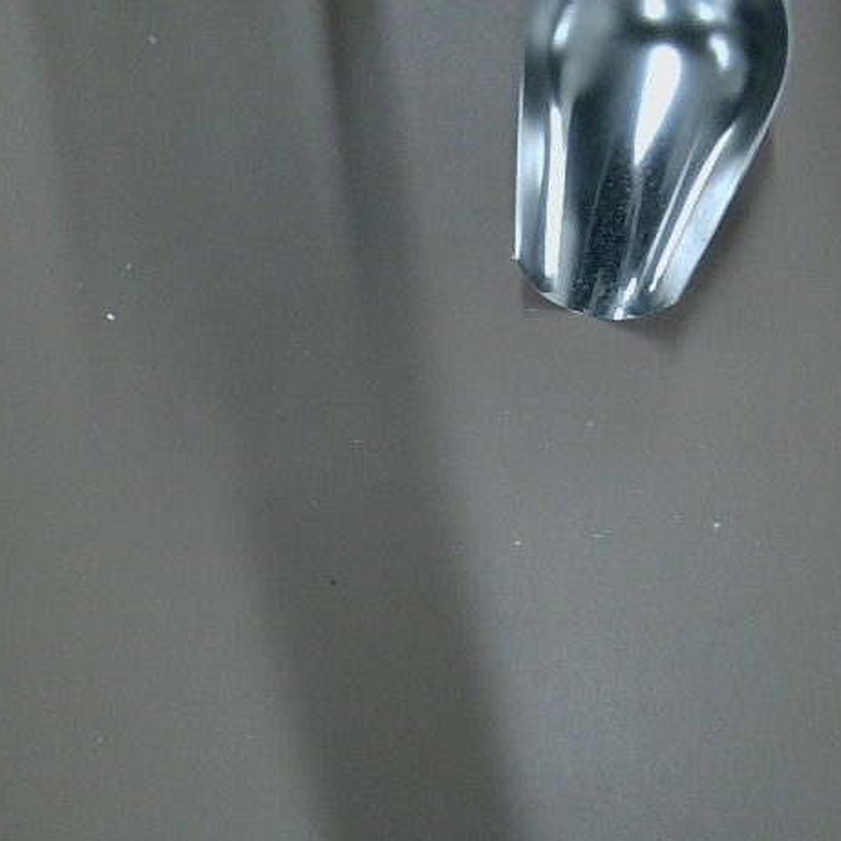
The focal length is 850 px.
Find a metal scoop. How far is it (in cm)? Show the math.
Pixel: (649, 95)
Edges: (518, 153), (750, 162)
Apparent size = √((750 − 518)² + (162 − 153)²) = 232 px
Physical size ≈ 8.9 cm
Distance from the camera = focal length × physical size / apparent size = 850 × 8.9 / 232 = 32.6 cm
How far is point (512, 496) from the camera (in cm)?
36.3
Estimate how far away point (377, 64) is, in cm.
35.1
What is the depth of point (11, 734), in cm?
38.3
